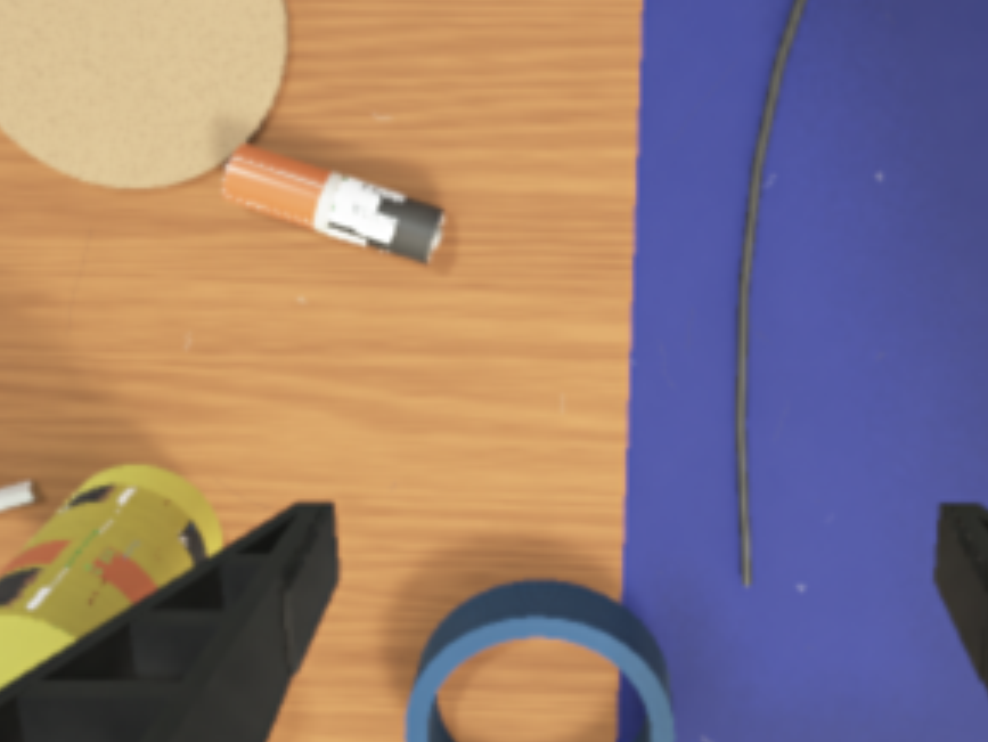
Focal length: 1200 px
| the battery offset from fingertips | Left by 9.0 cm, up by 0.5 cm and forward by 19.6 cm |
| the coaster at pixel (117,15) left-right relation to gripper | Left |
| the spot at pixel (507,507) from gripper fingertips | 24.2 cm |
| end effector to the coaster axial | 20.8 cm |
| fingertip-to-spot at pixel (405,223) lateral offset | Left by 6.9 cm |
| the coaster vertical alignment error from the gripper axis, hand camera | Up by 5.9 cm |
